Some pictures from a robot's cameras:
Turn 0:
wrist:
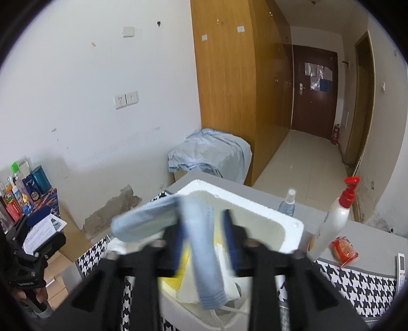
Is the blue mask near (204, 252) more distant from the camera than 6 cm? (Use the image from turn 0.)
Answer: Yes.
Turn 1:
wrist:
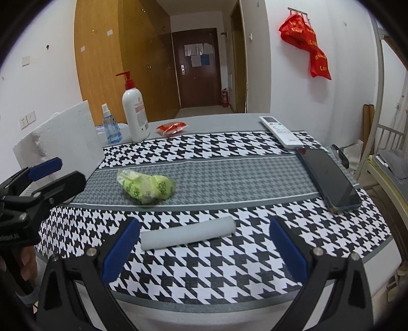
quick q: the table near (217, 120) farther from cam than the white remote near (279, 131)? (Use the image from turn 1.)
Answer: Yes.
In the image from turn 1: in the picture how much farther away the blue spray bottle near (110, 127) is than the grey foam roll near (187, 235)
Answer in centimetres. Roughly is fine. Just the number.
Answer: 24
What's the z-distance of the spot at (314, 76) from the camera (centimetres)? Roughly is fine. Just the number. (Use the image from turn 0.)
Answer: 219
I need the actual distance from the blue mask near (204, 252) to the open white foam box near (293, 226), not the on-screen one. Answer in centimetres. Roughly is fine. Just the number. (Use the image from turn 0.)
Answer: 13
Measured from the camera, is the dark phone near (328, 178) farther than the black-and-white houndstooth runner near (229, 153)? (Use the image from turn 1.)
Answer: No.
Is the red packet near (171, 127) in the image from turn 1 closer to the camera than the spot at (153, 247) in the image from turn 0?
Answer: No.
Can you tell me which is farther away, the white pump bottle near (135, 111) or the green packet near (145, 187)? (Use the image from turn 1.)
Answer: white pump bottle
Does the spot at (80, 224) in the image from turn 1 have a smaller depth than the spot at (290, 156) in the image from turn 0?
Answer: Yes.
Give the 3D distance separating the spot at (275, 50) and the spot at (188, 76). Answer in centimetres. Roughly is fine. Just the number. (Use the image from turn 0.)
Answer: 114
